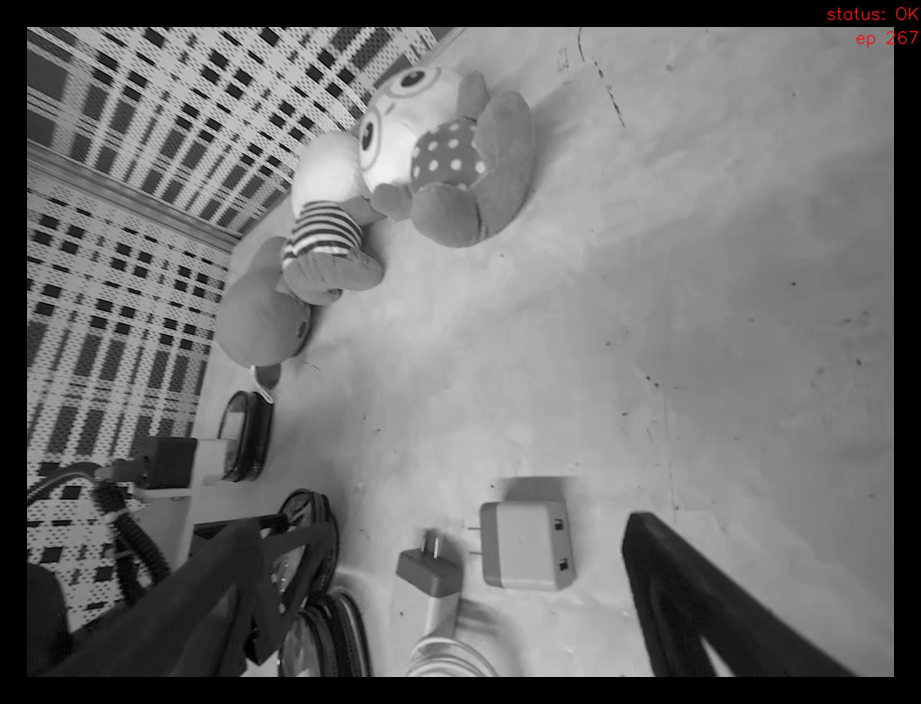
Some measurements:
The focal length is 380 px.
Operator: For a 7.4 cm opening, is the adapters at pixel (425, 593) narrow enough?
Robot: Yes
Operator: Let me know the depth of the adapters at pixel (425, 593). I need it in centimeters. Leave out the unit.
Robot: 24.0
